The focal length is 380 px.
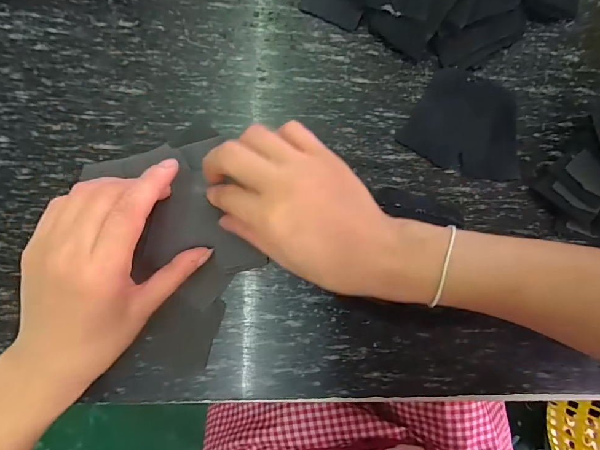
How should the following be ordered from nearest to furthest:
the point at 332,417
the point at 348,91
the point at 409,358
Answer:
1. the point at 409,358
2. the point at 348,91
3. the point at 332,417

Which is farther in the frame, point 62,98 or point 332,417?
point 332,417

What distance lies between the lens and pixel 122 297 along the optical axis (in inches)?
8.80

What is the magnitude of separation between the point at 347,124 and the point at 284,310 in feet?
0.51

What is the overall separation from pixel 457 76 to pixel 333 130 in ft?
0.36

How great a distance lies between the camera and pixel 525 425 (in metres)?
0.98

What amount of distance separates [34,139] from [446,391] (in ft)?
1.19

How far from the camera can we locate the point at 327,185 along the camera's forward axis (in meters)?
0.22

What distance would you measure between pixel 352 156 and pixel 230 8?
0.15 m

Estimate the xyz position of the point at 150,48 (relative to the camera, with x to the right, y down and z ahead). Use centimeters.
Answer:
(-11.3, -13.3, 30.7)

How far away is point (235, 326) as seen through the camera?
281 mm

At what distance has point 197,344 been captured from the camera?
10.87 inches

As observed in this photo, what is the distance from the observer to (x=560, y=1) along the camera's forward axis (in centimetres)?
31.4

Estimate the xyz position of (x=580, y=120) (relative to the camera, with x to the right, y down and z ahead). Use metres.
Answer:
(0.233, -0.086, 0.304)

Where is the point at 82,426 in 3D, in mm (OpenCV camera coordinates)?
(-550, 517, 962)

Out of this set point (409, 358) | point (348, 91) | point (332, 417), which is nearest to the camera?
point (409, 358)

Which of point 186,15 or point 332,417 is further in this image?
point 332,417

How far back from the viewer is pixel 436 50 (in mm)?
311

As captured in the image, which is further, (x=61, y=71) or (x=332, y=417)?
(x=332, y=417)

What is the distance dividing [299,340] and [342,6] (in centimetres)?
26.5

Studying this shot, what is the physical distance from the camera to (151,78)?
303 millimetres

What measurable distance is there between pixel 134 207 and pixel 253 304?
0.11 meters

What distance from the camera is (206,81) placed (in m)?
0.31
